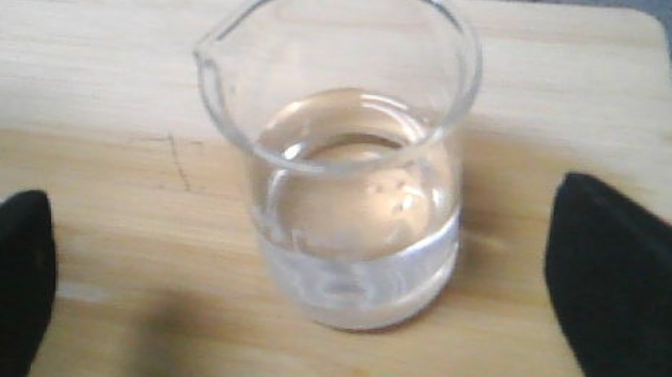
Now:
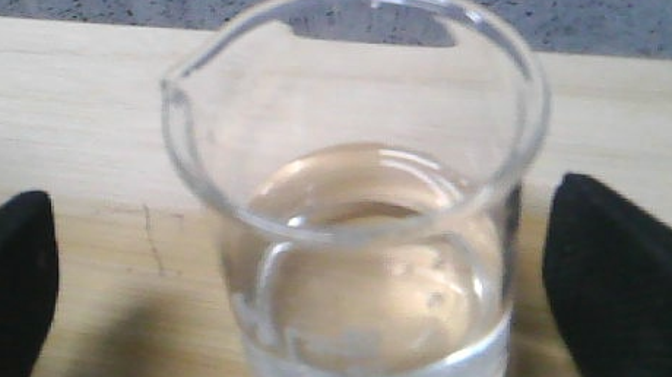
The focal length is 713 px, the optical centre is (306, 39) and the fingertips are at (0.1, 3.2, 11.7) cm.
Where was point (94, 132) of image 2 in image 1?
[121, 73]
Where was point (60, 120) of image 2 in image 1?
[91, 63]
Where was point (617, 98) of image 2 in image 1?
[561, 41]
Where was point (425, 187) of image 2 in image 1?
[395, 122]
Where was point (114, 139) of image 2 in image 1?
[140, 79]
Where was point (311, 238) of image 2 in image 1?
[311, 170]
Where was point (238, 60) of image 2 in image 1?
[251, 31]
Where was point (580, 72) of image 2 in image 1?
[532, 18]
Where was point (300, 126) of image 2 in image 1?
[297, 76]
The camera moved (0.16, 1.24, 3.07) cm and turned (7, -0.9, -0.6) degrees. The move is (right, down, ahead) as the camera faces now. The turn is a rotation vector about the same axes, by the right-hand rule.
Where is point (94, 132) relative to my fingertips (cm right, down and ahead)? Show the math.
Same point in image 1: (121, 73)
Lens distortion: small
Corrected for the turn = (121, 73) rotated by (-7, 0.9, 0.6) degrees = (130, 159)
Disparity in x = 130 - 94 = 36 px
Pixels from centre = 130 - 306 = -176 px
Depth = (focal length * move right - pixels from centre * move ahead) / disparity = (713 * 0.16 - (-176) * 3.07) / 36 = (114.08 - (-540.32)) / 36 = 654.4 / 36 = 18.2 cm
Right of the camera = (x - centre x) * depth / focal length = (94 - 306) * 18.2 / 713 = -5.4 cm
Down from the camera = (y - centre y) * depth / focal length = (132 - 39) * 18.2 / 713 = 2.4 cm
Offset = (right, down, depth) - fingertips = (-5.4, 2.4, 18.2) - (0.1, 3.2, 11.7) = (-5.5, -0.8, 6.5) cm
Would closing now pinch that exact spot? no
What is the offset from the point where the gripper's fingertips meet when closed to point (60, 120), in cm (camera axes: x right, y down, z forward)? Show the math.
Same point in image 1: (91, 63)
Lens distortion: small
Corrected for the turn = (91, 63) rotated by (-7, 0.9, 0.6) degrees = (100, 148)
Disparity in x = 100 - 60 = 40 px
Pixels from centre = 100 - 306 = -206 px
Depth = (focal length * move right - pixels from centre * move ahead) / disparity = (713 * 0.16 - (-206) * 3.07) / 40 = (114.08 - (-632.42)) / 40 = 746.5 / 40 = 18.7 cm
Right of the camera = (x - centre x) * depth / focal length = (60 - 306) * 18.7 / 713 = -6.5 cm
Down from the camera = (y - centre y) * depth / focal length = (120 - 39) * 18.7 / 713 = 2.1 cm
Offset = (right, down, depth) - fingertips = (-6.5, 2.1, 18.7) - (0.1, 3.2, 11.7) = (-6.6, -1.1, 7.0) cm
Would closing now pinch that exact spot? no
